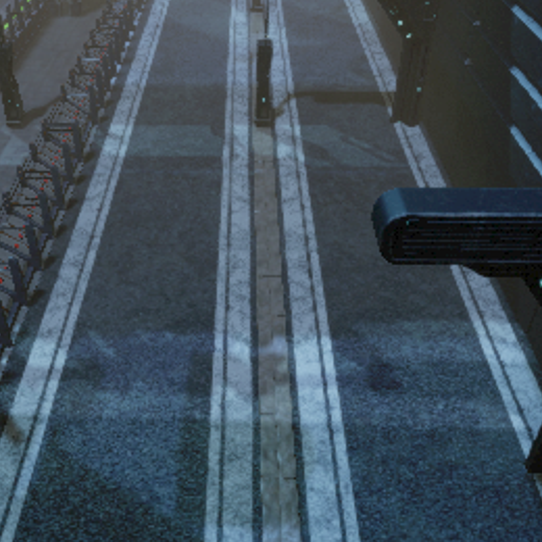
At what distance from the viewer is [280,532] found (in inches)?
391

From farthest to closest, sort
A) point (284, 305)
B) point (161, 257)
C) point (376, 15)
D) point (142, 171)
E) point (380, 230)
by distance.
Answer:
point (376, 15), point (142, 171), point (161, 257), point (284, 305), point (380, 230)

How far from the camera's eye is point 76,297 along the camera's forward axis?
13.7 meters

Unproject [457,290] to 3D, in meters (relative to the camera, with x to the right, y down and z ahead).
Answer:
(3.77, 0.38, 14.48)

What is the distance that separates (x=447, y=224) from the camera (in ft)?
25.6

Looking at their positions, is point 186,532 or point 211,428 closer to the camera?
point 186,532

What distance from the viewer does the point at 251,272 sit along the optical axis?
14692mm

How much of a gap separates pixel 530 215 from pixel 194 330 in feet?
23.4

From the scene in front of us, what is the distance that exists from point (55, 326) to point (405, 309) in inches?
278

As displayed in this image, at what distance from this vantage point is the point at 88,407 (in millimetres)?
11475

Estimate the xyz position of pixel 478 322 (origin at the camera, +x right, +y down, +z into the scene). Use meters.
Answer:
(3.97, 0.98, 13.76)

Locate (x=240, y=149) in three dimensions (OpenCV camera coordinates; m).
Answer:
(-0.96, -3.51, 19.00)

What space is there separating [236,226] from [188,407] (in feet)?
18.4

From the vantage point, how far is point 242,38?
26.1 metres

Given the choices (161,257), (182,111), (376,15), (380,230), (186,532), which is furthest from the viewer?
(376,15)

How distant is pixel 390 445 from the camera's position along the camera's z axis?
11.3 metres

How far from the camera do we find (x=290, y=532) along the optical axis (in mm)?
9934

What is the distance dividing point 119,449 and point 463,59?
11991 mm

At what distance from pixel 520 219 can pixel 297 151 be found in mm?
11739

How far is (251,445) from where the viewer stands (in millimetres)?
11144

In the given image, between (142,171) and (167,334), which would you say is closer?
(167,334)

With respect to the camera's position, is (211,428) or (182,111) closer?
(211,428)

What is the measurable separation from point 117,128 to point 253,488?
42.3 ft
